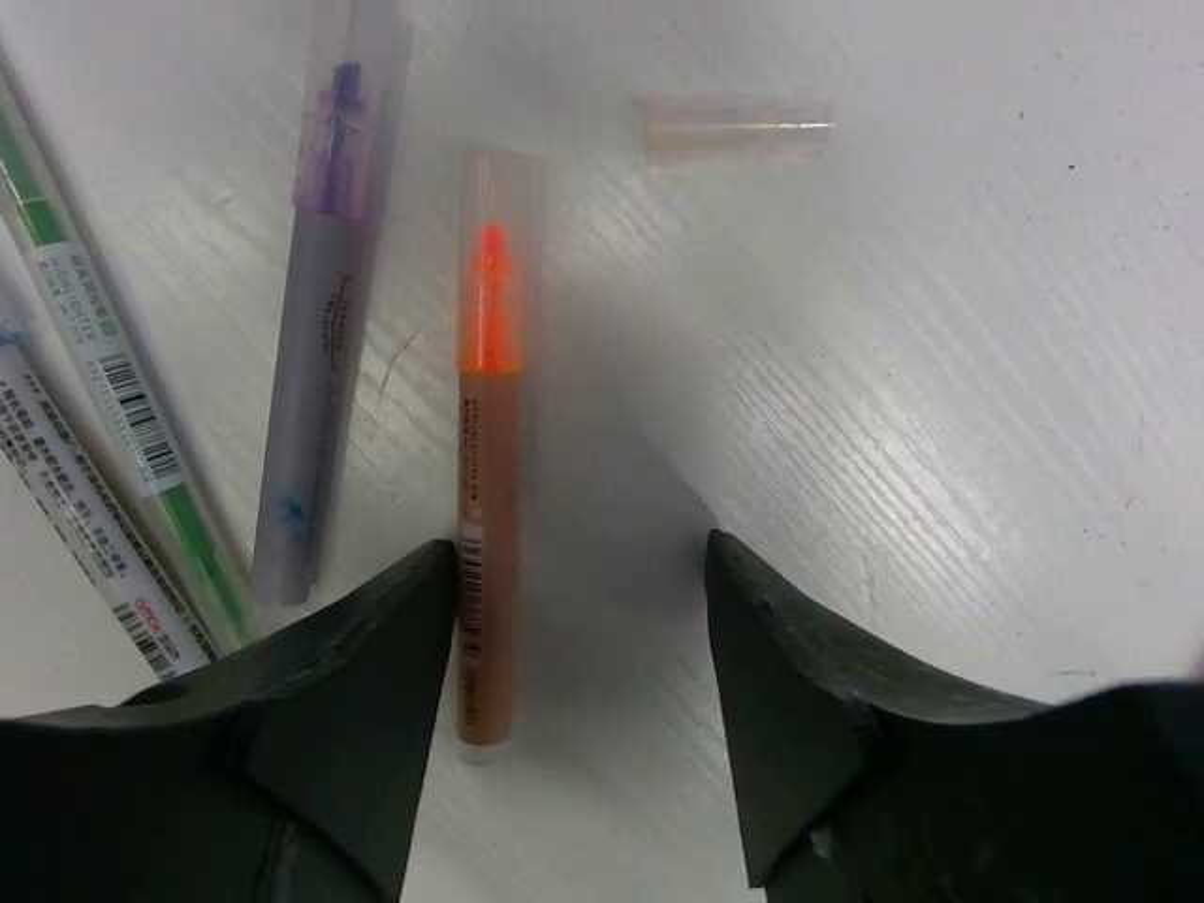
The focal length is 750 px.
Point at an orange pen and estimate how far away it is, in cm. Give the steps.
Position in the image: (495, 253)
Edges: (477, 751), (499, 152)
Apparent size = sqrt((499 - 477)^2 + (751 - 152)^2) = 599 px
Real size ≈ 11.5 cm
Depth = focal length * real size / apparent size = 750 * 11.5 / 599 = 14.4 cm
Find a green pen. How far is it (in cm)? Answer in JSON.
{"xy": [44, 230], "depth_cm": 13.4}
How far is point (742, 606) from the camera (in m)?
0.11
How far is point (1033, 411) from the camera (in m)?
0.14
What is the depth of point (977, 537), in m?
0.14
